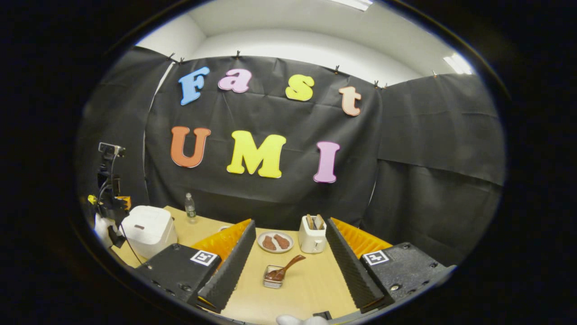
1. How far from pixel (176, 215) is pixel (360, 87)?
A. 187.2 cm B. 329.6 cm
A
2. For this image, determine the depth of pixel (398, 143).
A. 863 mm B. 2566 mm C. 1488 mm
A
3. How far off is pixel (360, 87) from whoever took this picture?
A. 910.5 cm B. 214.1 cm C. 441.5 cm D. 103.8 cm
D
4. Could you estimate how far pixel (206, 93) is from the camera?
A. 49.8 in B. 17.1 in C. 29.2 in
C
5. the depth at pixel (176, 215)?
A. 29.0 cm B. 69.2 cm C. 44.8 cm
B
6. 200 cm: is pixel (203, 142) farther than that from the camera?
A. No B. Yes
A
